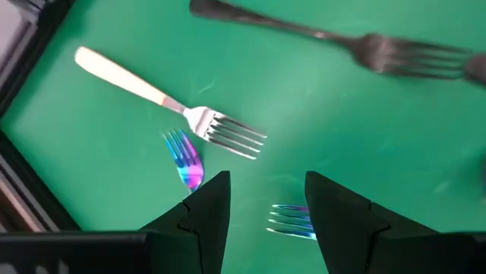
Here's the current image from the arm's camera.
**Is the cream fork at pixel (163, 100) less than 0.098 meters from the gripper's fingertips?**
No.

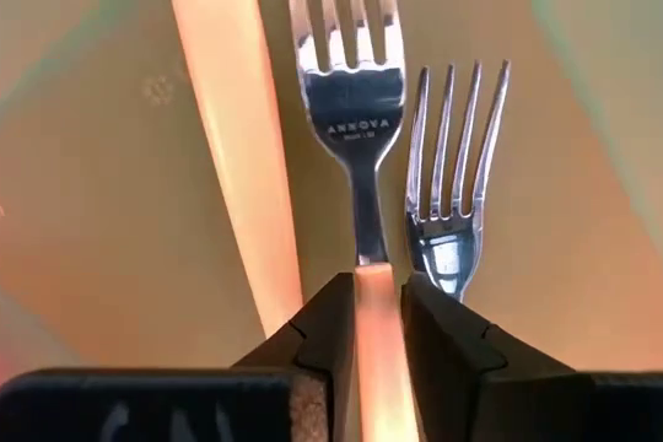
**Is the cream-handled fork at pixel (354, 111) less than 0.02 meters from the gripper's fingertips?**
No.

